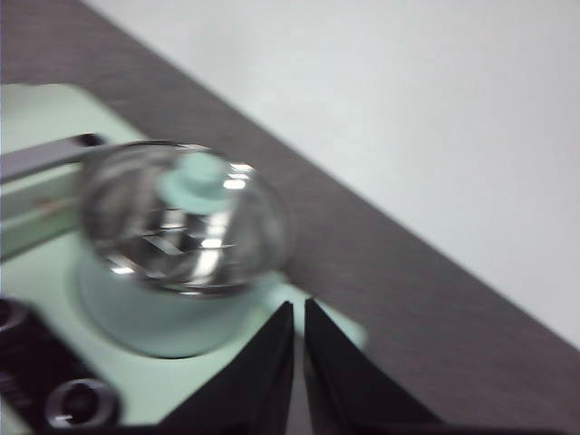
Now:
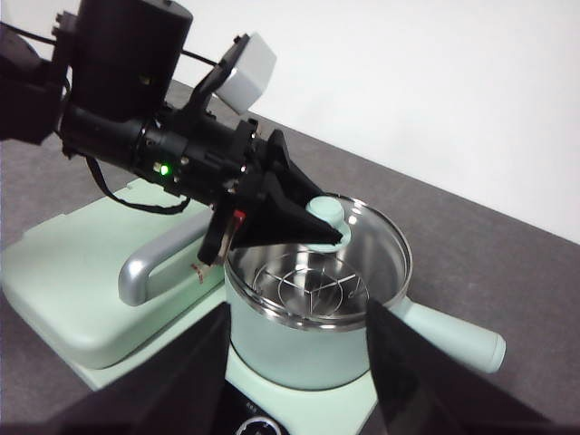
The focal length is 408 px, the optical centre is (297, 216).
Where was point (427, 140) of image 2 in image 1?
[335, 129]
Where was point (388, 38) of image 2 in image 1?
[318, 14]
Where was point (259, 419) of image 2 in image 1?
[88, 380]
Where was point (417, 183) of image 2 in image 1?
[317, 169]
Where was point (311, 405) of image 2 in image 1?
[155, 375]
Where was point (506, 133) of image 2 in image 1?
[405, 138]
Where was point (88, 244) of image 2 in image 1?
out of view
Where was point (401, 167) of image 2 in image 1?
[305, 149]
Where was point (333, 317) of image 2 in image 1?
[195, 285]
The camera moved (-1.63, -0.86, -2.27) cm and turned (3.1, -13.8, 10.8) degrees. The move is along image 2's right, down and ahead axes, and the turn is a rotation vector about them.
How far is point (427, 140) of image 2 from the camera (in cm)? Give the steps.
In image 1: (335, 129)
Lens distortion: small
Corrected for the turn = (335, 129) rotated by (-3.1, 13.8, -10.8) degrees = (421, 133)
Parallax in y = 133 - 140 = -7 px, too small to triangulate
Depth: about 68.5 cm
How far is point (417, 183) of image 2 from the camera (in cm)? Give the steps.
In image 1: (317, 169)
Lens distortion: small
Corrected for the turn = (317, 169) rotated by (-3.1, 13.8, -10.8) degrees = (410, 177)
Parallax in x = 410 - 417 = -7 px, too small to triangulate
Depth: about 71.5 cm
